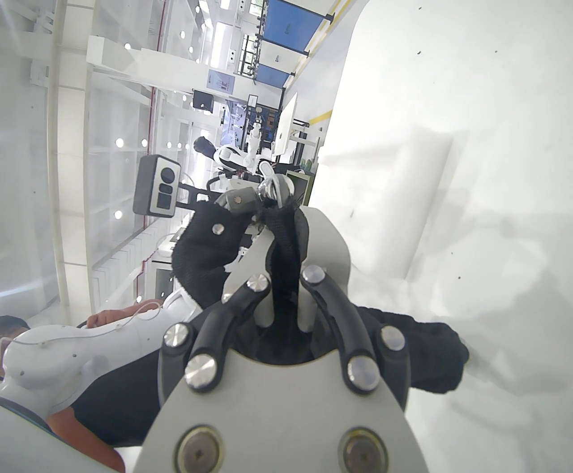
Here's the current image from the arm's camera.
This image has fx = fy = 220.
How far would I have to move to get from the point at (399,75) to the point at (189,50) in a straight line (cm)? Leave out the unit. 711.0
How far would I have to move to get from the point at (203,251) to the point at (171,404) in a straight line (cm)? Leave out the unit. 7.1
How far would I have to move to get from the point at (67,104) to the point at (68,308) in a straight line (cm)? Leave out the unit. 386.8
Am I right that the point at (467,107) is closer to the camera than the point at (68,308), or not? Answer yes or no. Yes.
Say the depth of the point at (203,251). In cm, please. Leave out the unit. 11.5
